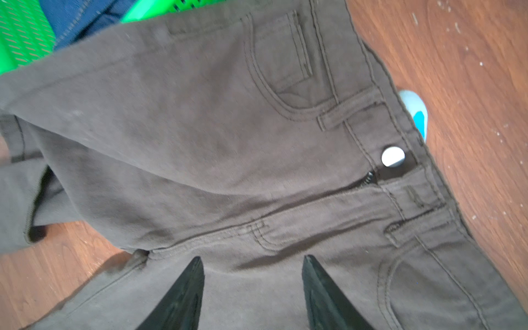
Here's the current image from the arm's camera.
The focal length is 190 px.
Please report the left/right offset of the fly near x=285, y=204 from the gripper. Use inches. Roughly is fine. 1 to the right
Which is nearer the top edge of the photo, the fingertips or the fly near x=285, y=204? the fly near x=285, y=204
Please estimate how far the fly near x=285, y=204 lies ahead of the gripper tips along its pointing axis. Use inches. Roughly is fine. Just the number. 4
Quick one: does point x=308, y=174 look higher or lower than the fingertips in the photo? higher
